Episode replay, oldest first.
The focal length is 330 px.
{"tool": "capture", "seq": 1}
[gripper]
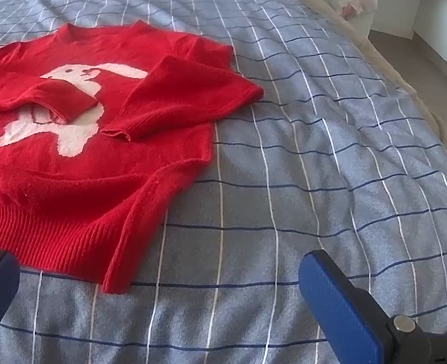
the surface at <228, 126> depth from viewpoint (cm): 37.2
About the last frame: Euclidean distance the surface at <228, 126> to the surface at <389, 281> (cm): 23.8
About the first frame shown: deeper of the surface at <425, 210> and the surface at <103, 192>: surface at <425, 210>
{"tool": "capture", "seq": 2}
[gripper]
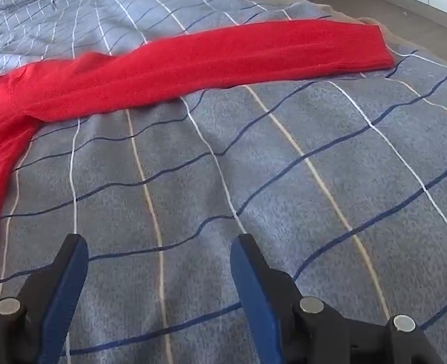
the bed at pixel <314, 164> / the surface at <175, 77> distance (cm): 15.5
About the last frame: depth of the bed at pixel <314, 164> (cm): 16.8
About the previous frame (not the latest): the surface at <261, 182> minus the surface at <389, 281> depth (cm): 6.3
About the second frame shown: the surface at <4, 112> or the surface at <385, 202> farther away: surface at <4, 112>
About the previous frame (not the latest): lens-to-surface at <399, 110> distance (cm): 42.0
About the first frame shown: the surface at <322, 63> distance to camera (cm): 47.7
